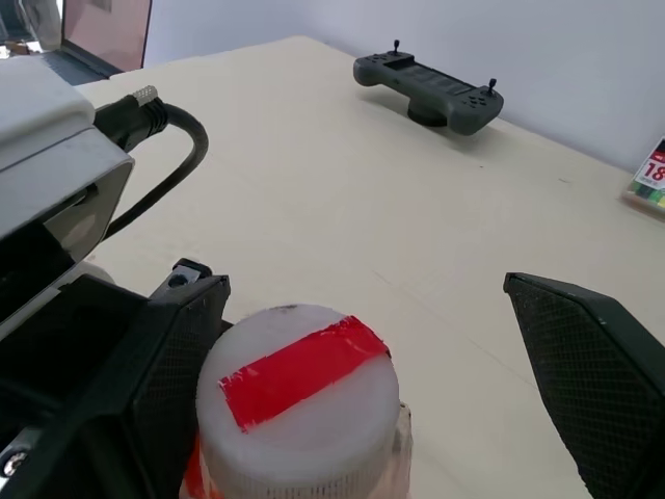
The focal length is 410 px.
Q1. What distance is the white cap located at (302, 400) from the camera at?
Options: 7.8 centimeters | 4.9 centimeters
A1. 7.8 centimeters

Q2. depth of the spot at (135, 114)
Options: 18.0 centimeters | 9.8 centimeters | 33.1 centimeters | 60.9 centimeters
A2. 9.8 centimeters

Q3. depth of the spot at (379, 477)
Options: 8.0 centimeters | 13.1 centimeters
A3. 8.0 centimeters

